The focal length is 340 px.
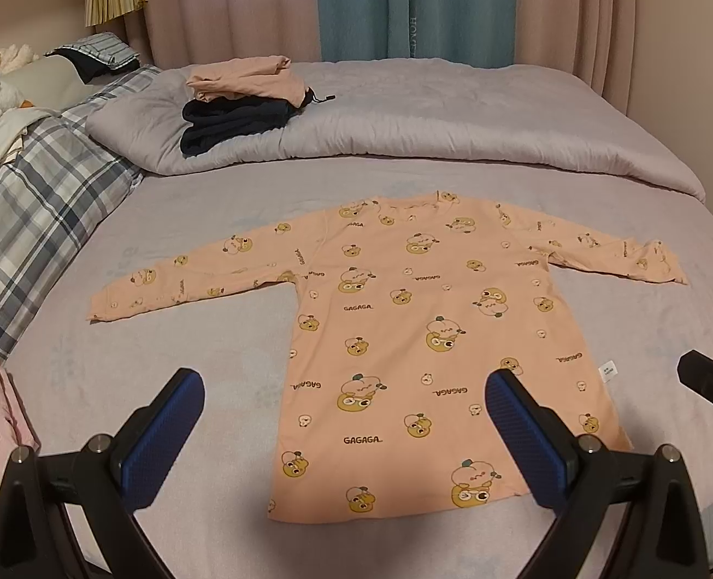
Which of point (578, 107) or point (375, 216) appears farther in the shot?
point (578, 107)

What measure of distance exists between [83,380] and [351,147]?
1.891 feet

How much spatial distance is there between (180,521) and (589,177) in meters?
0.892

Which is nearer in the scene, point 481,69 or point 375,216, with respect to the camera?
point 375,216

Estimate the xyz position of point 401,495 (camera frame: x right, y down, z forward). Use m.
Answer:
(0.039, 0.177, 0.249)

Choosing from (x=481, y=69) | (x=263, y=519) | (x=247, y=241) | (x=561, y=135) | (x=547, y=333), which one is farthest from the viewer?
(x=481, y=69)

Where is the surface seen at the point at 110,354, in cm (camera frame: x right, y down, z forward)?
(-31.3, 8.7, 34.1)

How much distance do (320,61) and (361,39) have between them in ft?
0.614

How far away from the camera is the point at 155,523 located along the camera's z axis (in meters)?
0.218

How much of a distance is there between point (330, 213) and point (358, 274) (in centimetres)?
12.5

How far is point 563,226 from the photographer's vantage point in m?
0.481

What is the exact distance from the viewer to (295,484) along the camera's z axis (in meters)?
0.257

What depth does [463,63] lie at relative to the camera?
101.5cm

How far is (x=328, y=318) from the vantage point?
15.12 inches

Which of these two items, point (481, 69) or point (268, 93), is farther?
point (481, 69)

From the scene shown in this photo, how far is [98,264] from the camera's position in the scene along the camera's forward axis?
1.452ft

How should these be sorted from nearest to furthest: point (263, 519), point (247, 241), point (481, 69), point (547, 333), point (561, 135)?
point (263, 519)
point (547, 333)
point (247, 241)
point (561, 135)
point (481, 69)

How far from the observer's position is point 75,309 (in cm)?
37.8

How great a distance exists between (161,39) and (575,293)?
151.0 cm

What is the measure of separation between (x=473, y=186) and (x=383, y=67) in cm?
66.8

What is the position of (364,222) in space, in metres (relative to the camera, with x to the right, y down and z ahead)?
(0.012, -0.100, 0.496)

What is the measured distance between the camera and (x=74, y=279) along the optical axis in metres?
0.421

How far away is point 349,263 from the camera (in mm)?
445
